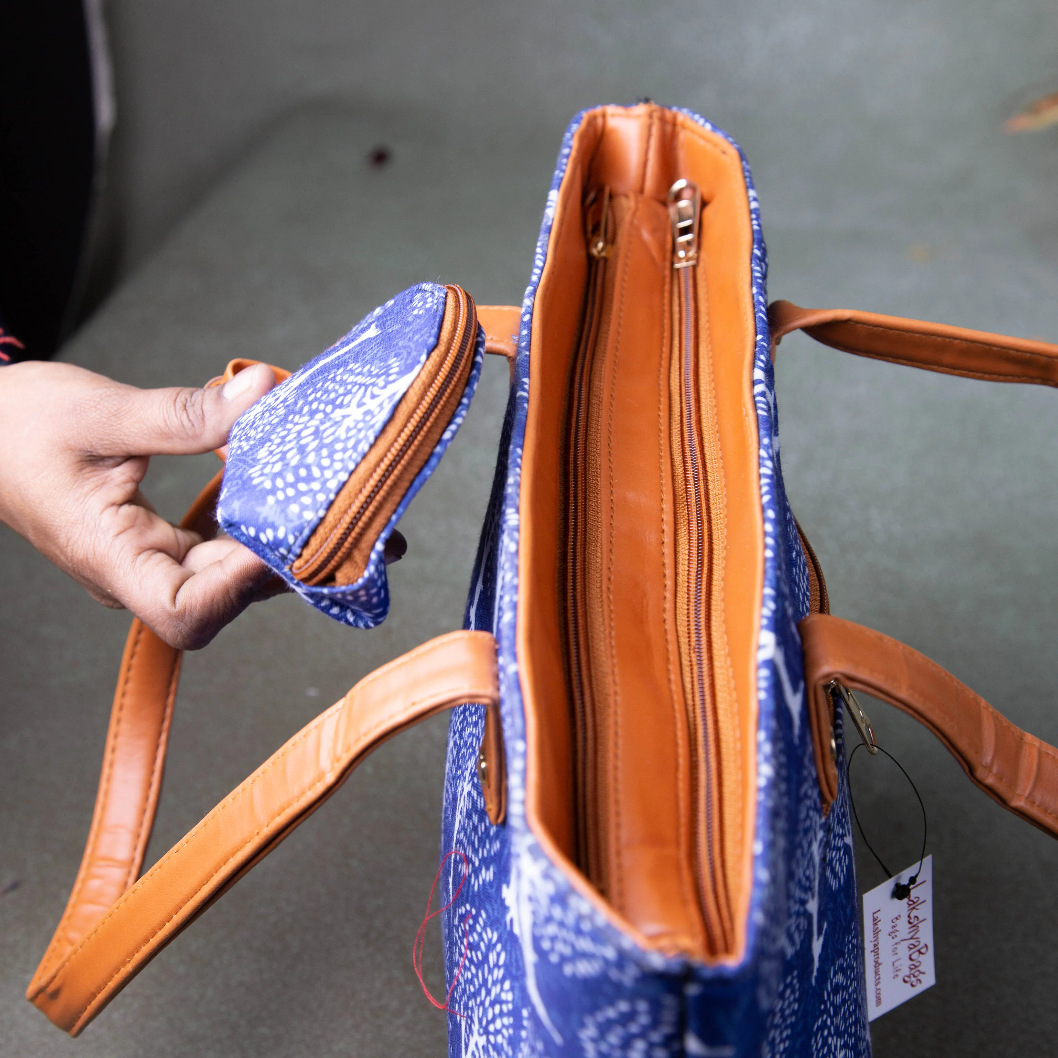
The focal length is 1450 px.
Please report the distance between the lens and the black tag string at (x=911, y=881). Roughly 51.7 cm.
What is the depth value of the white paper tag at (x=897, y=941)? The depth is 52.9 cm.
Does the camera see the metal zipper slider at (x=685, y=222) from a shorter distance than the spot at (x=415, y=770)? yep
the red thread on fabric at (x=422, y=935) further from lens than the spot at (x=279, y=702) nope
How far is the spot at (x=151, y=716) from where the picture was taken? About 60.9 cm.
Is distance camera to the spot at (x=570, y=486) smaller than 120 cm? yep
